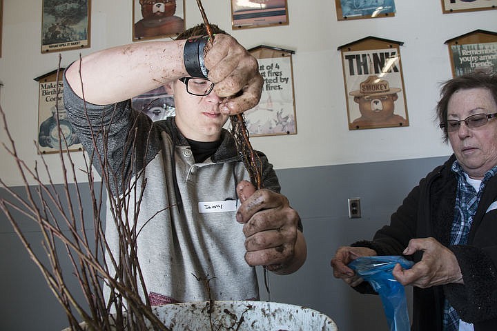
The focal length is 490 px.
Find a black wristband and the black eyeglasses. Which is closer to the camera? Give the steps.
Black wristband: pixel (195, 57), depth ≈ 90.0 cm
Black eyeglasses: pixel (197, 85), depth ≈ 116.6 cm
Depths: 90.0 < 116.6
Answer: black wristband
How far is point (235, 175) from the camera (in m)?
1.263
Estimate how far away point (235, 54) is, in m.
0.870
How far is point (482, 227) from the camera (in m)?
1.226
